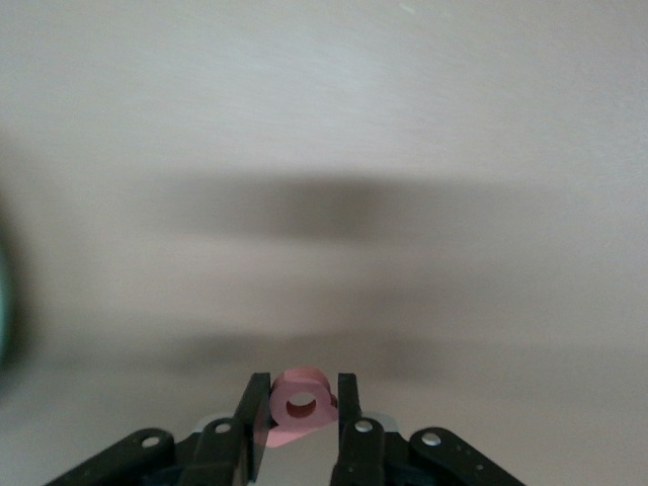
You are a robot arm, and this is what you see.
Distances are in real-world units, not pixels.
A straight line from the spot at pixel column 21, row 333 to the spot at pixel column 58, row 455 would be 82 millimetres long.
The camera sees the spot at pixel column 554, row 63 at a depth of 179 millimetres.
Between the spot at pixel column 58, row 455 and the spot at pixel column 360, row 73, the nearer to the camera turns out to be the spot at pixel column 360, row 73.
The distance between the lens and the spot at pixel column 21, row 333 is 211 millimetres.
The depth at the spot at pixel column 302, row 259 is 203 millimetres.
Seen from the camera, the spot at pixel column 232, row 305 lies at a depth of 210 millimetres.
